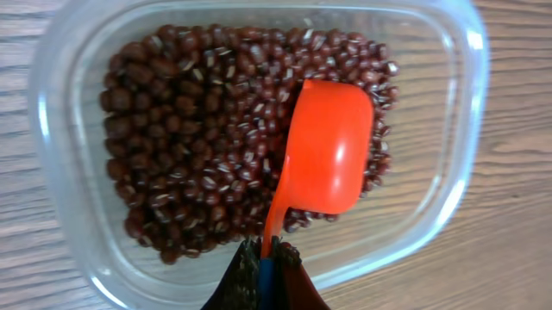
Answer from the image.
(1) What depth does the camera see the spot at (262,19) at in centimeters? A rough figure will do. Reply in plain English.
Solution: Close to 15 centimeters.
(2) Say how much deeper the spot at (482,295) sits than the spot at (373,291). (in centimeters) A rough figure will do. Reply in plain English.
Solution: That's about 7 centimeters.
(3) Give the 3D distance separating the spot at (364,234) and the spot at (373,291). (in centimeters) A rough figure will do. Reply in plain English.
Solution: 6 centimeters
(4) Is it the spot at (513,204) or the spot at (364,234) that's farther from the camera? Reply in plain English.
Solution: The spot at (513,204) is the more distant one.
